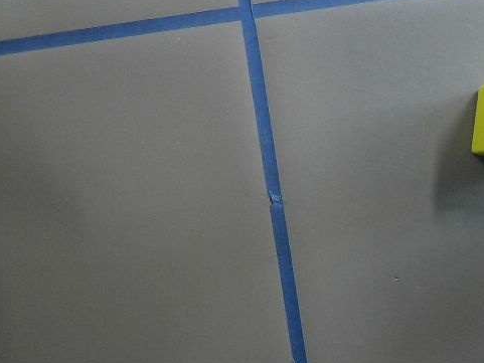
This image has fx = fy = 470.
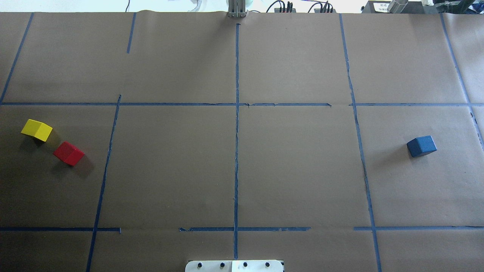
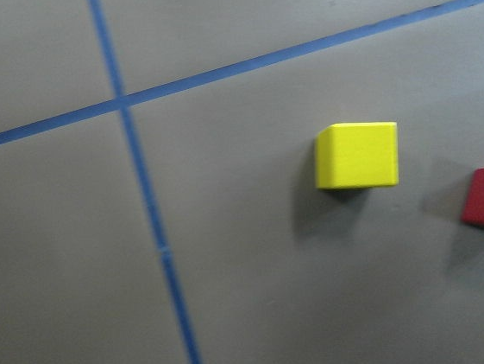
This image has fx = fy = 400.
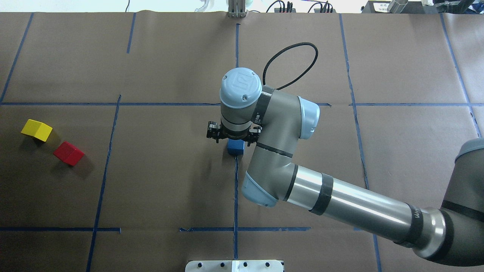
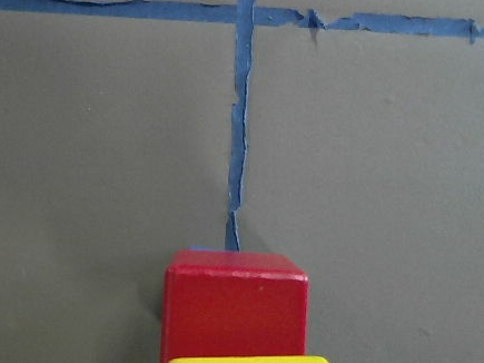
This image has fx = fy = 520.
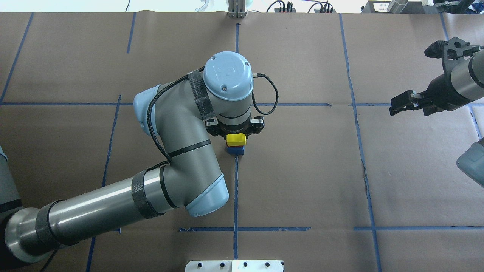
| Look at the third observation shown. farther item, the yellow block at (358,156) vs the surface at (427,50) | The surface at (427,50). |
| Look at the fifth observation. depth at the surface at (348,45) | 28.5 cm. |
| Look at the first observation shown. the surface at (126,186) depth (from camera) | 33.8 cm. |
